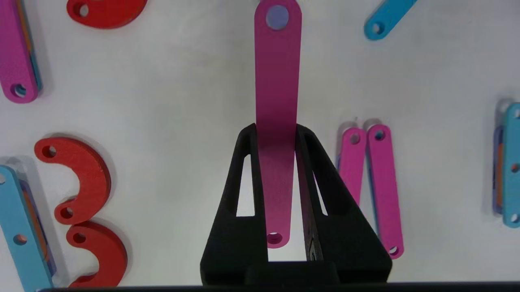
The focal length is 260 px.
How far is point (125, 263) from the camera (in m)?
0.22
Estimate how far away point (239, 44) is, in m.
0.20
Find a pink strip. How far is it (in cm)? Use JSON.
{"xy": [380, 134], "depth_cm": 21.9}
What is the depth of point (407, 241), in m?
0.25
